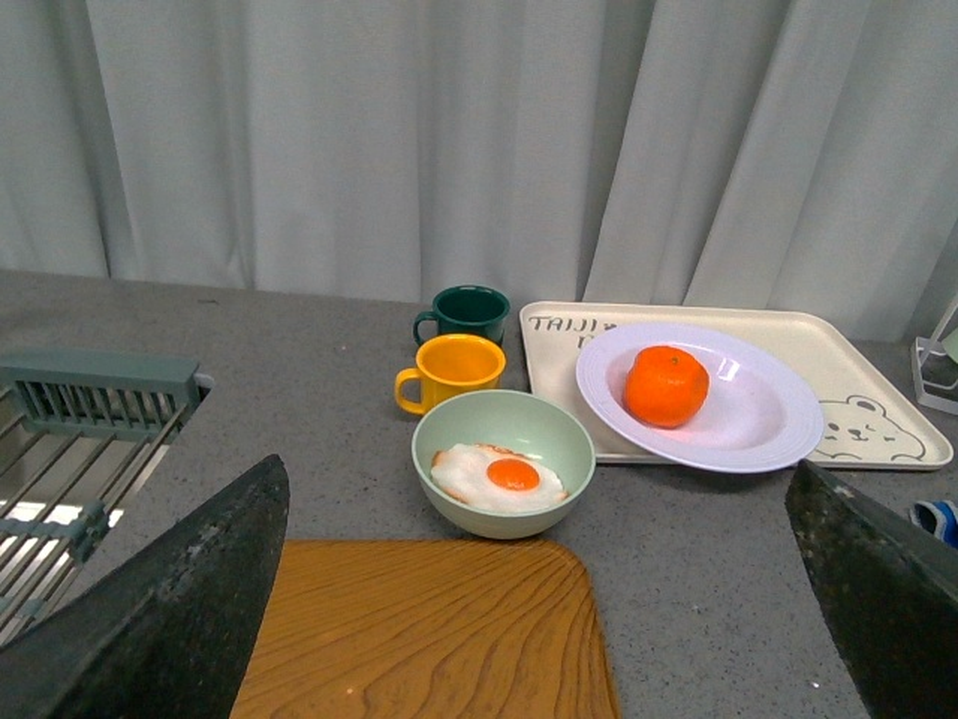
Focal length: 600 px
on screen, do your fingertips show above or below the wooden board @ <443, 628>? above
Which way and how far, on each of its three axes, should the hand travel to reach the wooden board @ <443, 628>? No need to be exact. 3 centimeters to the left; 25 centimeters down; 16 centimeters forward
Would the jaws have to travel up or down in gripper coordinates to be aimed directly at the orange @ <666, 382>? down
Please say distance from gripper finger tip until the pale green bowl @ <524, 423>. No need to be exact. 39 centimeters
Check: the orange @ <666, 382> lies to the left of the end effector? nope
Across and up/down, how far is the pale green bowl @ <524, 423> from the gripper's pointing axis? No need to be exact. 3 centimeters to the right; 22 centimeters down
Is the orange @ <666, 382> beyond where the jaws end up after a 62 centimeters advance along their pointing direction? nope
